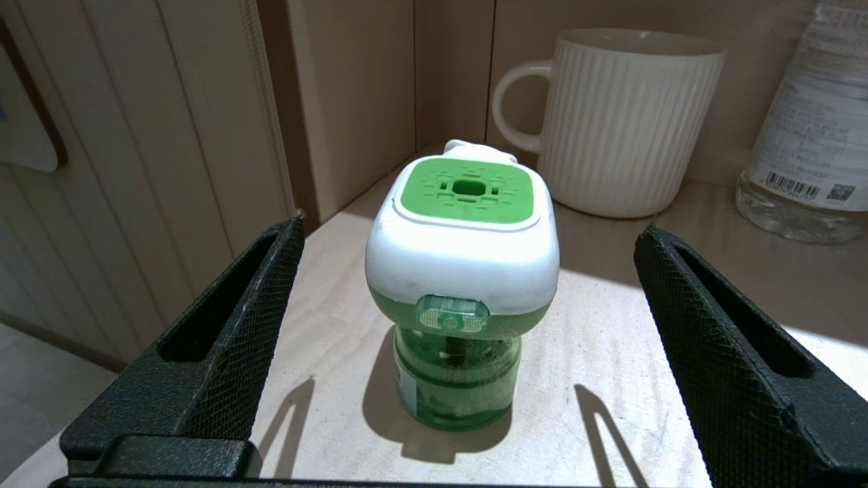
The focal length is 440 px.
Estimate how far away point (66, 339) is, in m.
1.146
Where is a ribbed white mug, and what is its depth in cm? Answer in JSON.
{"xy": [631, 76], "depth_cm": 22.6}
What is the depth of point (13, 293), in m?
1.116
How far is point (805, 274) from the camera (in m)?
0.230
